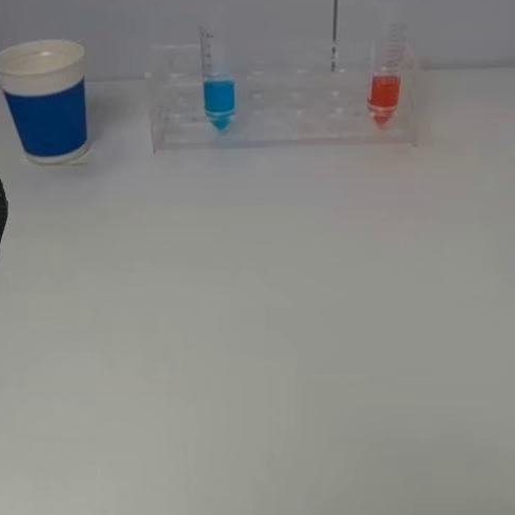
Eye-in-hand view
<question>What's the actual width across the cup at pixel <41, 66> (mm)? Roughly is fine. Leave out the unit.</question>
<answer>65</answer>
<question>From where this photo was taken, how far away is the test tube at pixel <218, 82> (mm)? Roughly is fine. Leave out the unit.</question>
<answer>608</answer>
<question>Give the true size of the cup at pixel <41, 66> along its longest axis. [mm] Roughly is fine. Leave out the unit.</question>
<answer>111</answer>
